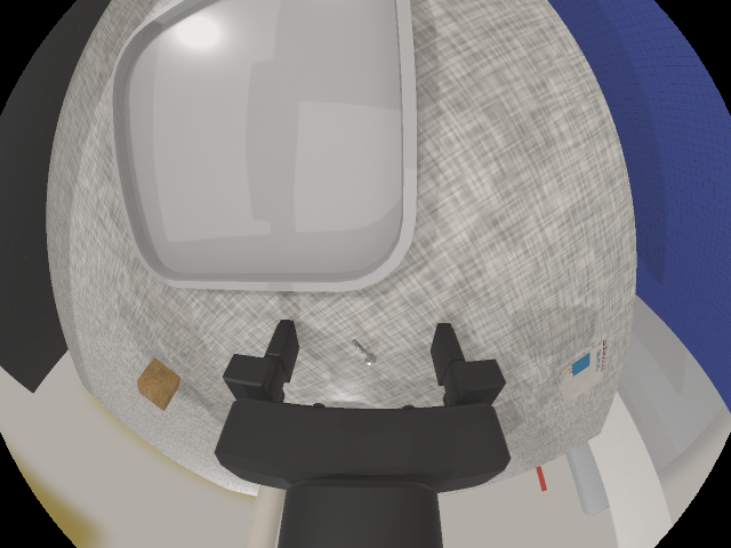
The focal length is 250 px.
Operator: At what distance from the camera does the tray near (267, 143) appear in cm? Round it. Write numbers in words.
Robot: Nine centimetres
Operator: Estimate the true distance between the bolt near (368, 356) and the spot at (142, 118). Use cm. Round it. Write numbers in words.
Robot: Twenty centimetres
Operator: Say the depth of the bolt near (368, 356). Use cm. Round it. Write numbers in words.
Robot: Fourteen centimetres
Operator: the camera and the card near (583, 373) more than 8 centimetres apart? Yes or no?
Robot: Yes
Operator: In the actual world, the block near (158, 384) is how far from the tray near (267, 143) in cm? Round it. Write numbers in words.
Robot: Twenty-five centimetres
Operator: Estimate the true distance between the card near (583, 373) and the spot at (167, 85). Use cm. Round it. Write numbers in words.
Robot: Thirty-seven centimetres
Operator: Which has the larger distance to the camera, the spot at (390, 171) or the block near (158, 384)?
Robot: The block near (158, 384)
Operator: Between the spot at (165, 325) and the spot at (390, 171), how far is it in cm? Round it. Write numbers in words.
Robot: Twenty-one centimetres
